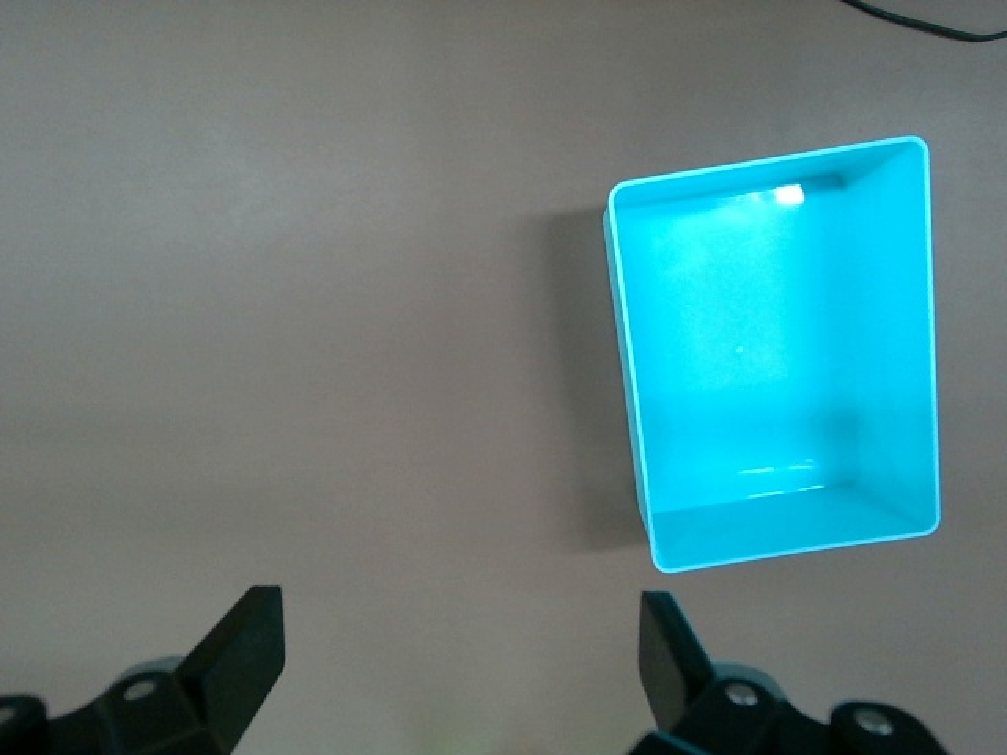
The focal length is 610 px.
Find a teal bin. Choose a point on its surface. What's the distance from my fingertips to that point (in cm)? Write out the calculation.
Where the fingertips would meet: at (467, 601), depth ≈ 16.4 cm
Teal bin: at (774, 279), depth ≈ 56.6 cm
Forward = object depth - fingertip depth = 56.6 - 16.4 = 40.2 cm
Right of the fingertips ≈ 26.1 cm
Down from the fingertips ≈ -15.4 cm
Distance = √(forward² + right² + down²) = √(40.2² + 26.1² + (-15.4)²) = 50.3 cm
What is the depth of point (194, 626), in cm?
63.1
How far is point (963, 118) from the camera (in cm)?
54.3
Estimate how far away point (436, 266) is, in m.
0.568
